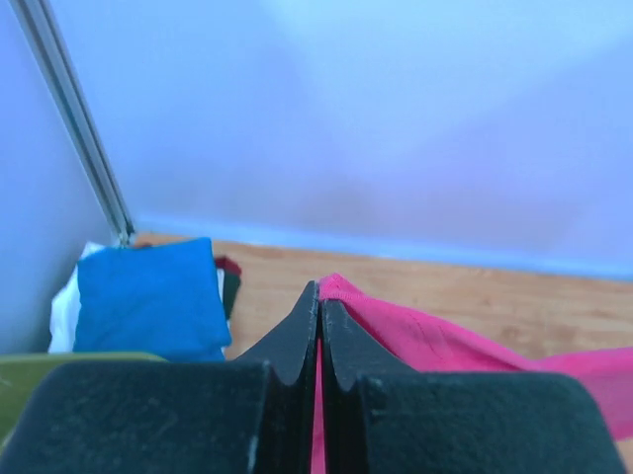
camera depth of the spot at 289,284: 0.736 metres
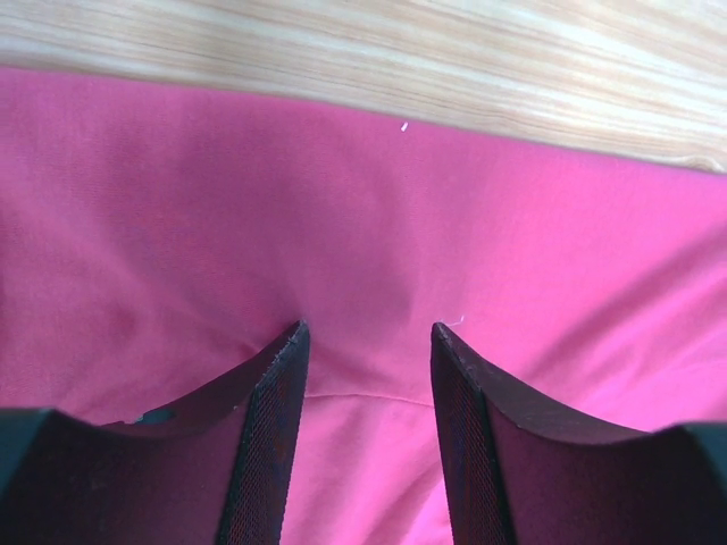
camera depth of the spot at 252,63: 0.120 metres
